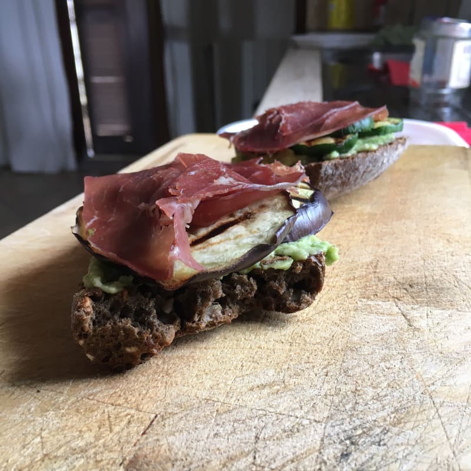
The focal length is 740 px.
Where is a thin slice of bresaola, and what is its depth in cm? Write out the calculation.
Pixel: (171, 208)
Opposite edges: (81, 238), (302, 171)
Apparent size = sqrt((302 - 81)^2 + (238 - 171)^2) = 231 px
Physical size: about 9.6 cm
Depth = focal length * physical size / apparent size = 740 * 9.6 / 231 = 30.8 cm
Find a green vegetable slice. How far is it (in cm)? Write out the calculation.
Pixel: (325, 145)
Opposite edges: (293, 150), (357, 140)
Apparent size = sqrt((357 - 293)^2 + (150 - 140)^2) = 65 px
Physical size: about 3.7 cm
Depth = focal length * physical size / apparent size = 740 * 3.7 / 65 = 42.1 cm
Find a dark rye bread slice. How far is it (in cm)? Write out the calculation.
Pixel: (183, 309)
Opposite edges: (73, 336), (322, 278)
Apparent size = sqrt((322 - 73)^2 + (336 - 278)^2) = 256 px
Physical size: about 10.2 cm
Depth = focal length * physical size / apparent size = 740 * 10.2 / 256 = 29.5 cm
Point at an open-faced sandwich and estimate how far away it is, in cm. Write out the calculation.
Pixel: (194, 252)
Opposite edges: (74, 297), (326, 205)
Apparent size = sqrt((326 - 74)^2 + (297 - 205)^2) = 268 px
Physical size: about 10.9 cm
Depth = focal length * physical size / apparent size = 740 * 10.9 / 268 = 30.1 cm
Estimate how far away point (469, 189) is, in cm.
45.0
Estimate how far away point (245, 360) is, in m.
0.290
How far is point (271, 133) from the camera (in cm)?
42.6
